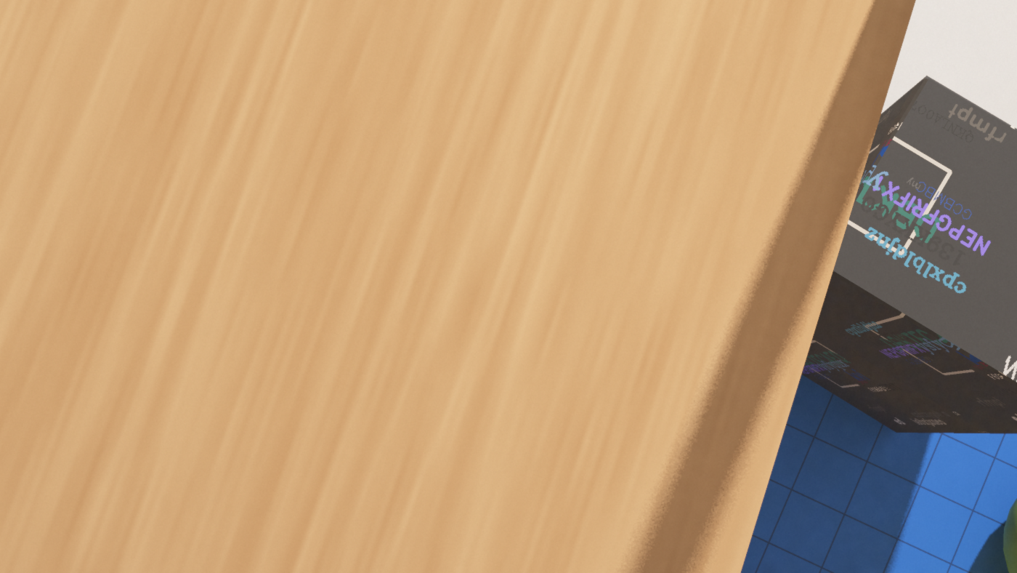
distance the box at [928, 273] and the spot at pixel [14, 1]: Approximately 9.0 in.
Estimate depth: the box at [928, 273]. Approximately 12.5 in.
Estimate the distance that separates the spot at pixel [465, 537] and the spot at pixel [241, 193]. Approximately 2.9 in.
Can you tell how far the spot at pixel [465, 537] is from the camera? Approximately 8.3 in.
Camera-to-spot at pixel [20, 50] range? Approximately 8.7 in.
